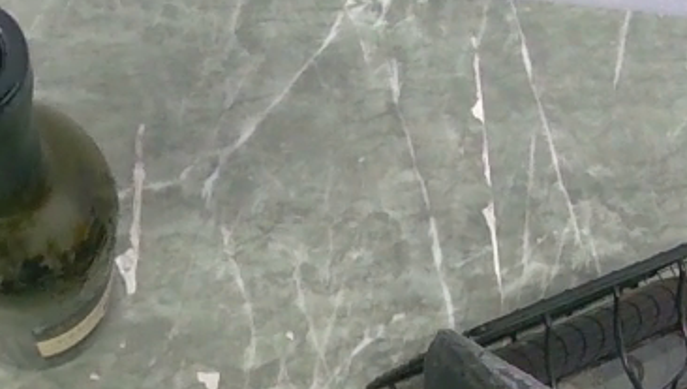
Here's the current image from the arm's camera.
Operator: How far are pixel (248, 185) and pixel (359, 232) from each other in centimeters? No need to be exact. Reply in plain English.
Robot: The straight-line distance between pixel (248, 185) and pixel (359, 232) is 7 cm.
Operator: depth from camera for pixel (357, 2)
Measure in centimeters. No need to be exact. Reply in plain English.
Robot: In this image, the depth of pixel (357, 2) is roughly 56 cm.
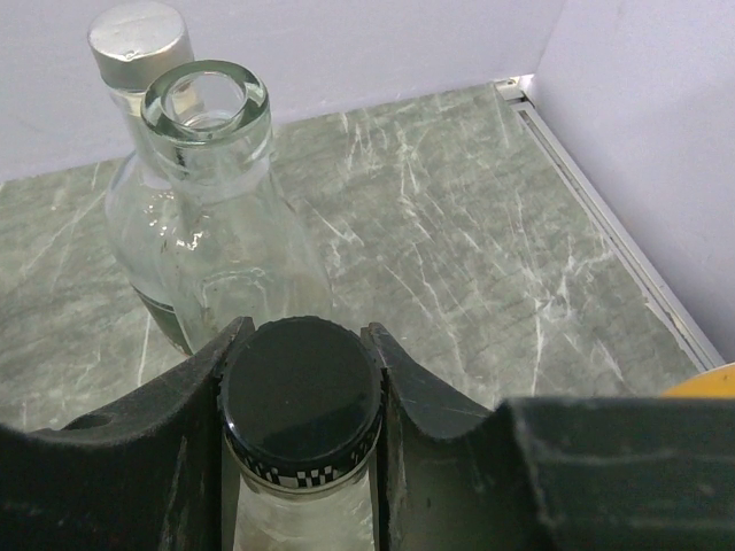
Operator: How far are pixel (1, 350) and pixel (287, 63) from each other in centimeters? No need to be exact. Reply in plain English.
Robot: The straight-line distance between pixel (1, 350) and pixel (287, 63) is 32 cm.
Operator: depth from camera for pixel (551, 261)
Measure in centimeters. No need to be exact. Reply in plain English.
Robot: In this image, the depth of pixel (551, 261) is roughly 41 cm.
